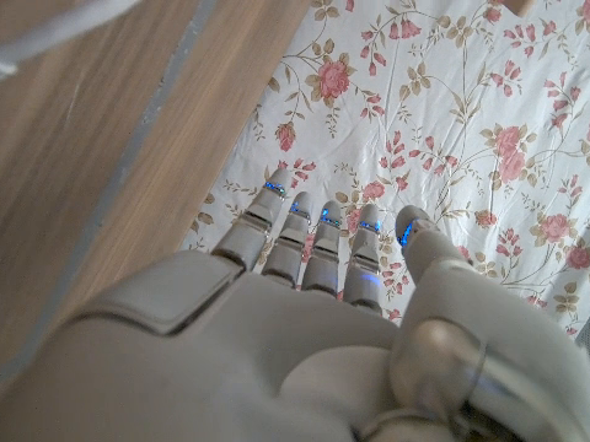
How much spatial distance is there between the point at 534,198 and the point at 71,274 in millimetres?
723

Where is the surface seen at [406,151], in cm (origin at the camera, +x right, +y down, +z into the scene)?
(21.6, -12.3, 50.3)

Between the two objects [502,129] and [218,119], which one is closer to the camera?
[218,119]

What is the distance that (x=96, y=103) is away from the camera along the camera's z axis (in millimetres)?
183

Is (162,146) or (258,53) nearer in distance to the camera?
(162,146)

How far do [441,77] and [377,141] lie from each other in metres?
0.161

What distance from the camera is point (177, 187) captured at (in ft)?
1.179

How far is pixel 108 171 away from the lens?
226mm

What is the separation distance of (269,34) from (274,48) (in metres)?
0.046

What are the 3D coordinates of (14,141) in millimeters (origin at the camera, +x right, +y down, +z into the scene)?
(-130, -34, 153)

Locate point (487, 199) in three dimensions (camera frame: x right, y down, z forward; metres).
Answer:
(0.395, -0.041, 0.508)

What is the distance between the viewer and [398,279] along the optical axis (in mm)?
538

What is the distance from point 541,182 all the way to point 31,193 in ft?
2.381

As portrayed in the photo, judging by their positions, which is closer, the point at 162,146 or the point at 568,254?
the point at 162,146

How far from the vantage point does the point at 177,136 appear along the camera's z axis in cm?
29.3

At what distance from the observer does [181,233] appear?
471 millimetres

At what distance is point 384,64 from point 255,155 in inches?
10.95

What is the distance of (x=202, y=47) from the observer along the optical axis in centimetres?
25.0

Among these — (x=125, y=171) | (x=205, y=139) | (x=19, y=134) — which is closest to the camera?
(x=19, y=134)

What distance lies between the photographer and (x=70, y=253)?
238 mm

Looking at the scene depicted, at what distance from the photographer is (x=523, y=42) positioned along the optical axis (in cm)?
46.7

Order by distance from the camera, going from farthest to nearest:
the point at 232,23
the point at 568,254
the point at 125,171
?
the point at 568,254 > the point at 232,23 > the point at 125,171

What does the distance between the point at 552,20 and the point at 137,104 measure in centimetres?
69.9
